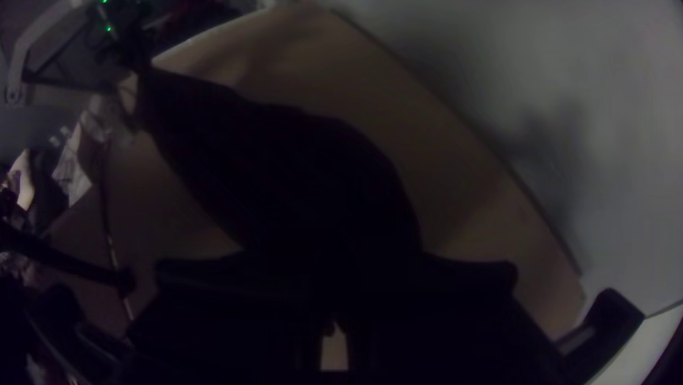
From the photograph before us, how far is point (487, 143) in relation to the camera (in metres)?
0.56

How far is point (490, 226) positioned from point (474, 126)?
28.4cm

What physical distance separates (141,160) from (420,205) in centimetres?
51.0

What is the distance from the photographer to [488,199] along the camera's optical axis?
434 millimetres

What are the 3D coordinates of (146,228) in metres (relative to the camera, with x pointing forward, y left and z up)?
(0.346, 0.341, -0.076)

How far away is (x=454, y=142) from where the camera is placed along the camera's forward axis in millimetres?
478

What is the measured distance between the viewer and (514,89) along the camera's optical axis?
417 mm

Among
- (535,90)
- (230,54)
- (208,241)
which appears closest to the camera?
(208,241)

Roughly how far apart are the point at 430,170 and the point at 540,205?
14.45 inches

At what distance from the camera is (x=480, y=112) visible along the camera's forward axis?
531mm

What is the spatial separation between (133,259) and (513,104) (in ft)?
2.69

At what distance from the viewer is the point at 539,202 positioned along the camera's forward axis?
50.6 centimetres

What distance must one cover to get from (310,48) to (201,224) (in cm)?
47.7

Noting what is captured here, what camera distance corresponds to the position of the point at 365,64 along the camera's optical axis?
21.26 inches

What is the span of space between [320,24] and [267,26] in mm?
155

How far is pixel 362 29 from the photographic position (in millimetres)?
673

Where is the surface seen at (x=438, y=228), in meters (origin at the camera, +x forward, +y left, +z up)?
(0.405, -0.164, -0.064)

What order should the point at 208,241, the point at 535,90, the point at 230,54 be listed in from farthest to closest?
the point at 230,54 > the point at 535,90 > the point at 208,241

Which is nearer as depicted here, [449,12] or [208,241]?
[208,241]

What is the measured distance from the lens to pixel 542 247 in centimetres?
40.3

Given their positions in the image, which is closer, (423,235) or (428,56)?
(423,235)

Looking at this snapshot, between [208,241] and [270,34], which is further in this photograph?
[270,34]

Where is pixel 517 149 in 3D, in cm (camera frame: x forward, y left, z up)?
(49.4, -42.3, 9.0)
